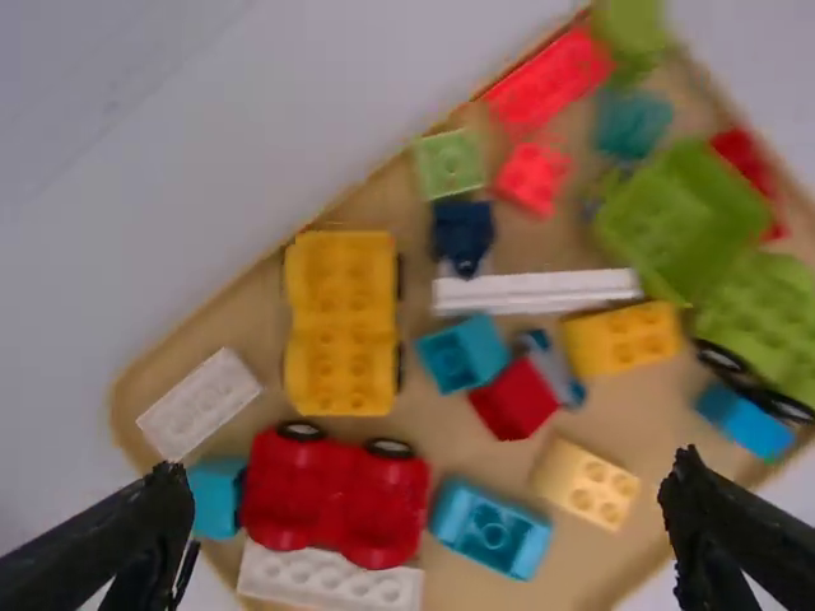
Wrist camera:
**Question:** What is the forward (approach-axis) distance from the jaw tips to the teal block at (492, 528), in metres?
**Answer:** around 0.116 metres

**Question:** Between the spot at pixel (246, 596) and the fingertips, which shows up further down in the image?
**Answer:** the spot at pixel (246, 596)

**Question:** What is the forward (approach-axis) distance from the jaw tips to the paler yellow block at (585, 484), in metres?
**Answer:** around 0.127 metres

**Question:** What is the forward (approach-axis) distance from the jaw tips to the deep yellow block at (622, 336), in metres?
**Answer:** around 0.164 metres

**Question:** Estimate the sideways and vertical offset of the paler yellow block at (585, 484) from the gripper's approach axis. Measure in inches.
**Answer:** right by 3.5 inches, down by 5.0 inches

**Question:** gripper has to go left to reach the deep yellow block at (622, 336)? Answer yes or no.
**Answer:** no

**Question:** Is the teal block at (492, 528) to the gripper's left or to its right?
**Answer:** right

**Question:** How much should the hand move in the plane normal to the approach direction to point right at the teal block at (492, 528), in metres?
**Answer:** right by 0.039 metres, down by 0.148 metres

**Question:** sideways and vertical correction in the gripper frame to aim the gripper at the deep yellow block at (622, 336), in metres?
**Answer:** right by 0.109 metres, down by 0.058 metres

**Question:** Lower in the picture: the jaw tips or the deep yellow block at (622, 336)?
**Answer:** the jaw tips

